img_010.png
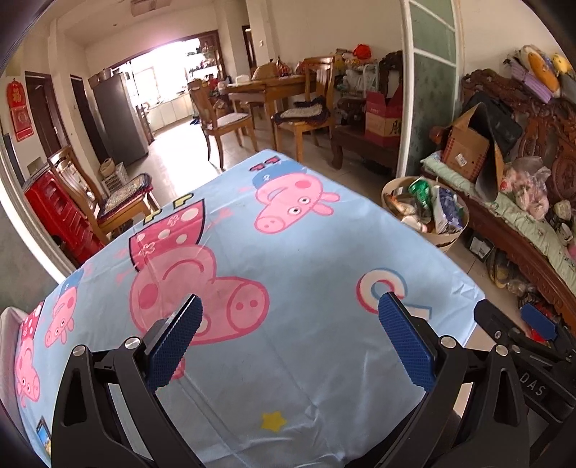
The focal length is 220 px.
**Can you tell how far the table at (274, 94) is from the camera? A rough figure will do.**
around 1842 millimeters

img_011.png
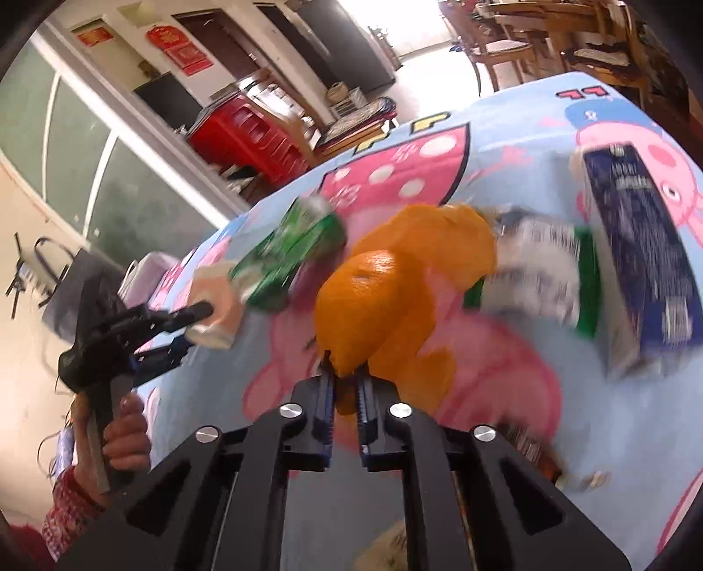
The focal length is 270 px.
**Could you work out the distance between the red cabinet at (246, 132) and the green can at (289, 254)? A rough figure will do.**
around 1252 millimeters

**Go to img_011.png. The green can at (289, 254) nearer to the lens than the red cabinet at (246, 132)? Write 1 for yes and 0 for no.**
1

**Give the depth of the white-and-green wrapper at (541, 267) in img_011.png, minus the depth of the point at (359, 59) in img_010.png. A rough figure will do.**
-1317 millimeters

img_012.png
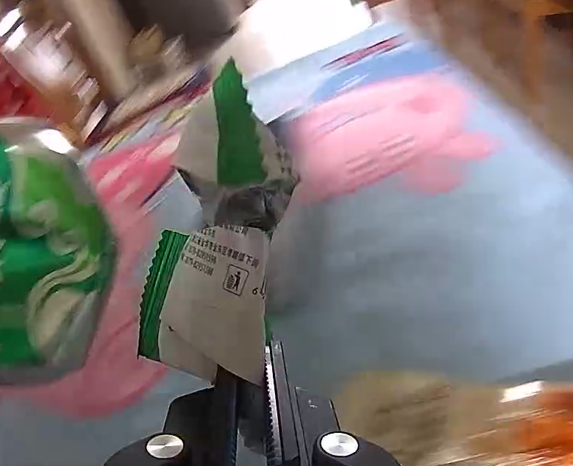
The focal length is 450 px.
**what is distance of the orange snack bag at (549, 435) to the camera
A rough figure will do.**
around 139 millimeters

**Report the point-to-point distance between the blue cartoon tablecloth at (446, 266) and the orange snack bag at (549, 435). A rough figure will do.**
around 105 millimeters

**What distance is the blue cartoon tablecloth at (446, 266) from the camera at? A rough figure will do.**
around 224 millimeters

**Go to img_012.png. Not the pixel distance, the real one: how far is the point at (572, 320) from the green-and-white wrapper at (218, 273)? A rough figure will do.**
around 159 millimeters

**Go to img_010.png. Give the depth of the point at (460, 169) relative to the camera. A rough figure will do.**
around 870 millimeters

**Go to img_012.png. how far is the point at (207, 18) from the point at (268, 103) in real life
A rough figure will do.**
around 4147 millimeters

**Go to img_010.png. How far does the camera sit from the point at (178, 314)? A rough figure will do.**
around 87 millimeters

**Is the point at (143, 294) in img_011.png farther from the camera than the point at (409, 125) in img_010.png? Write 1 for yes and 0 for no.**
0

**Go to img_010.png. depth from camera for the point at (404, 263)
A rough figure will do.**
around 300 millimeters

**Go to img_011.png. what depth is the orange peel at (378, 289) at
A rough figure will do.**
around 109 millimeters

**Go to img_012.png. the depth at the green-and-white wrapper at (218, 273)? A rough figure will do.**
around 119 millimeters

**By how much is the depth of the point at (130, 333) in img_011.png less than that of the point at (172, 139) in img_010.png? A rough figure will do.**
3459 millimeters

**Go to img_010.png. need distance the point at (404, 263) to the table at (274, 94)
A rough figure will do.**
around 2128 millimeters

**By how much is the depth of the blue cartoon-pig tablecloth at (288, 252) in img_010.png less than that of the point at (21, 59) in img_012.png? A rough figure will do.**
909 millimeters

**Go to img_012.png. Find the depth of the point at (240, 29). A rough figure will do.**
around 4030 millimeters

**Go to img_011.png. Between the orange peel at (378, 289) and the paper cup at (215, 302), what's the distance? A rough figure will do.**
around 191 millimeters

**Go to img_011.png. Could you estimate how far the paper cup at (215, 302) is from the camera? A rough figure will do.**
around 241 millimeters

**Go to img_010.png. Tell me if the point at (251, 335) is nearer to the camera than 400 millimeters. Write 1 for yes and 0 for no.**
1

